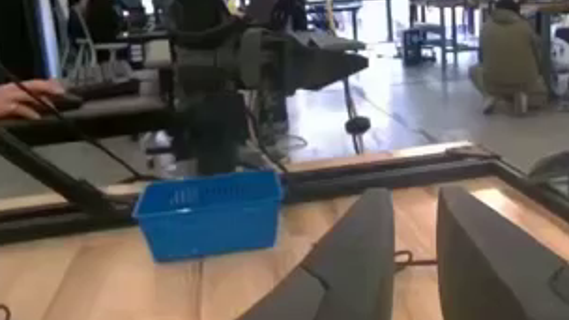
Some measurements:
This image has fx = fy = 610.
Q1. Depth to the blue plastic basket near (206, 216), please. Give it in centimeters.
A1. 61.4

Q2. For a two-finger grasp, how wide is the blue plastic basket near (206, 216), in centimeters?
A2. 13.8

